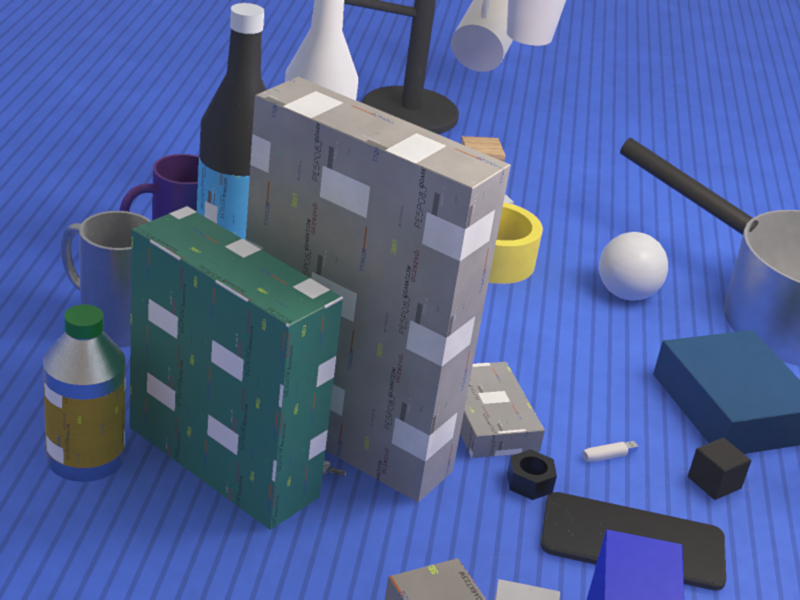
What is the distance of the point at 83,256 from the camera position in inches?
47.23

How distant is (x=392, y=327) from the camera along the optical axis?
104.4 centimetres

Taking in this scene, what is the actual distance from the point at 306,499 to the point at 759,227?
632mm

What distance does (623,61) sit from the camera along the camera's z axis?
1996mm

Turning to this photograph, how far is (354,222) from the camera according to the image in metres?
1.022

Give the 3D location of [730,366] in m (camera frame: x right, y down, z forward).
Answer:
(0.319, 0.064, 1.261)

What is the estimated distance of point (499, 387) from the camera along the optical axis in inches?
47.86

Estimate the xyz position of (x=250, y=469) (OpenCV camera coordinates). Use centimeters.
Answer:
(-12.0, 13.6, 104.7)

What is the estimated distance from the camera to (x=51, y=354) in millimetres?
1038

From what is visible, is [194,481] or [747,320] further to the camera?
[747,320]

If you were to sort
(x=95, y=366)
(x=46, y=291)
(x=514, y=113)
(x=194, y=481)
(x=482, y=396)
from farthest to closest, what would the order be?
(x=514, y=113) → (x=46, y=291) → (x=482, y=396) → (x=194, y=481) → (x=95, y=366)

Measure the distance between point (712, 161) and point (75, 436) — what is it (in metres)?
1.008

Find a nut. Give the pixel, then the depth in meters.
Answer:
(531, 474), 1.158 meters

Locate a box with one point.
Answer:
(498, 414)

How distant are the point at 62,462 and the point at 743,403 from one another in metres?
0.613

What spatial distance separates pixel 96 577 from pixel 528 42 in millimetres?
915

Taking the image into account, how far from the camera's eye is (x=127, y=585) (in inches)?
39.08

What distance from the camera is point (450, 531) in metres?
1.085

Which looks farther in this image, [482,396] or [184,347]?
[482,396]
